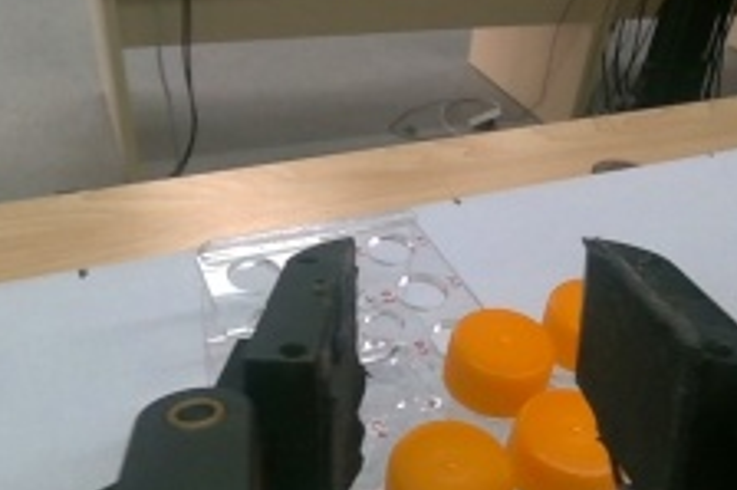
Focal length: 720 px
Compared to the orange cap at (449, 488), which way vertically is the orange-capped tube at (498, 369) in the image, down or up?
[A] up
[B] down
A
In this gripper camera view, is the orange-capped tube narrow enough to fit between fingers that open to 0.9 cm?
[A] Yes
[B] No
B
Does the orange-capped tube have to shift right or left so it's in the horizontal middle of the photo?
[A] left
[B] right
A
